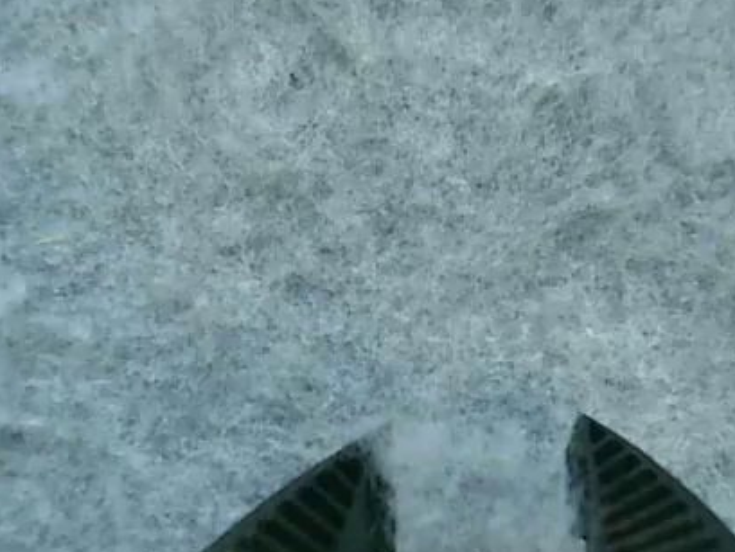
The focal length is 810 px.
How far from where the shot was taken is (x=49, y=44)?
0.146 metres

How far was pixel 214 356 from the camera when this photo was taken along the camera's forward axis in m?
0.136

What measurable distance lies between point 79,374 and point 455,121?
0.075 metres

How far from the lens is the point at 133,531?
13.6 cm

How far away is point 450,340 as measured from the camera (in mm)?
131

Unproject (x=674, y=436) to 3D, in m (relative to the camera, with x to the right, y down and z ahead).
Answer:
(0.049, 0.025, 0.124)

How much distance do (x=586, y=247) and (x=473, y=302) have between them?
0.80 inches

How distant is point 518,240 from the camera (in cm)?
13.1

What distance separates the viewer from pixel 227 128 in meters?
0.140

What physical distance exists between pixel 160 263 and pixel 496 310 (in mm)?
56

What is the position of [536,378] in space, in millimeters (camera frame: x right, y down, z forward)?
(27, 16, 128)

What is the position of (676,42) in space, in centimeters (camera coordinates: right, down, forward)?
(5.0, -3.8, 13.1)

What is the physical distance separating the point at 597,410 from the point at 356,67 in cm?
6.9

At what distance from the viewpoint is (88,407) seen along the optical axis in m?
0.139

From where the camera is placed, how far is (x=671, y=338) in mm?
126

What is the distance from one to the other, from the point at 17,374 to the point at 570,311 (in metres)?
0.092

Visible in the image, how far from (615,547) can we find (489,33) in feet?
0.275

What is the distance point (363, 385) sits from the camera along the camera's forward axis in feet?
0.434
